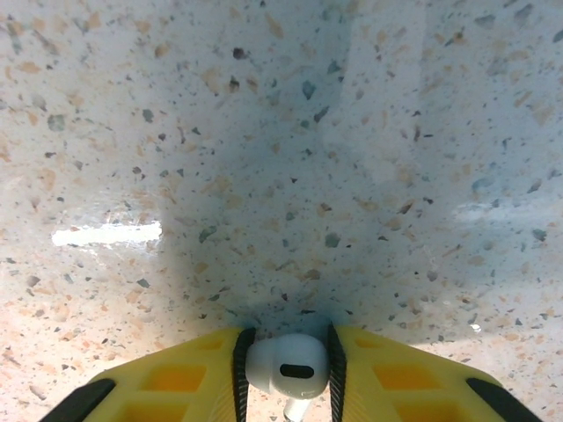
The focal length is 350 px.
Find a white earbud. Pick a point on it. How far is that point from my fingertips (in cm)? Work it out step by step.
Where the fingertips would meet: at (287, 342), depth ≈ 9.3 cm
White earbud: at (288, 364), depth ≈ 7.8 cm
Forward = object depth - fingertip depth = 7.8 - 9.3 = -1.5 cm
Right of the fingertips ≈ 0.0 cm
Down from the fingertips ≈ 0.0 cm
Total distance = sqrt(forward^2 + right^2 + down^2) = sqrt((-1.5)^2 + 0.0^2 + 0.0^2) = 1.5 cm
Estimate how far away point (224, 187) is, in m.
0.073
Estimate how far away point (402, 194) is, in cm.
7.6
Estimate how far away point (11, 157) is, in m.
0.069
